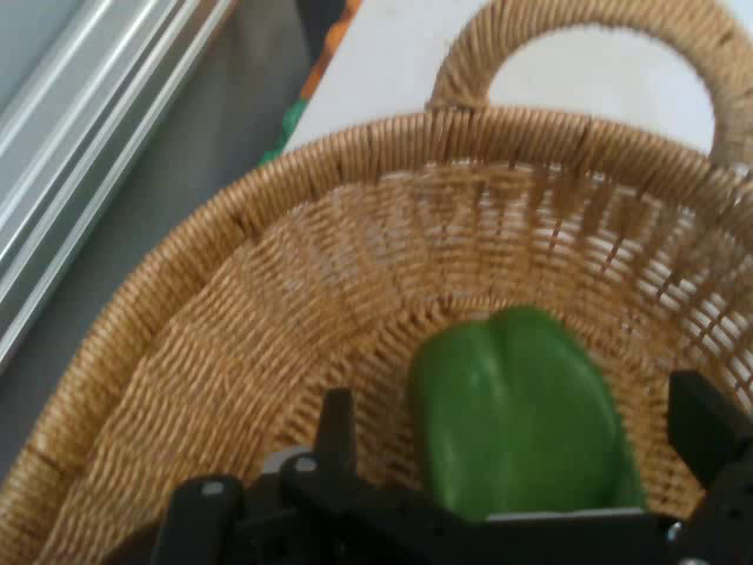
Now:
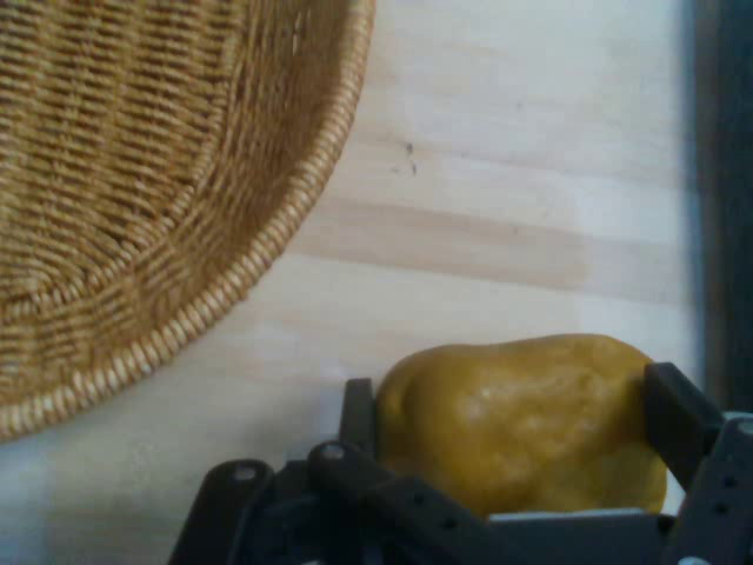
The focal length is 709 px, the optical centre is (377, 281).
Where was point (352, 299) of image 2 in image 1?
out of view
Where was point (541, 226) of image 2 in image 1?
out of view
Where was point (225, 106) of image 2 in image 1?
out of view
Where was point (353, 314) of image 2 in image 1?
out of view
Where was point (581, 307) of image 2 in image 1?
out of view
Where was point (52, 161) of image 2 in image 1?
out of view
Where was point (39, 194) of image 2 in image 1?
out of view
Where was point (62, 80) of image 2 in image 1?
out of view
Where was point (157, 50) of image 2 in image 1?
out of view
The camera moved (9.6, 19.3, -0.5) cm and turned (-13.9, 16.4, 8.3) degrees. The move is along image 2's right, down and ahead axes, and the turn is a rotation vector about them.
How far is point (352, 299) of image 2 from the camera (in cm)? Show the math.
Match in image 1: out of view, so can't triangulate
Depth ≈ 26.2 cm
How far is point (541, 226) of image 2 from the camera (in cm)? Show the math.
Match in image 1: out of view, so can't triangulate
Depth ≈ 28.0 cm
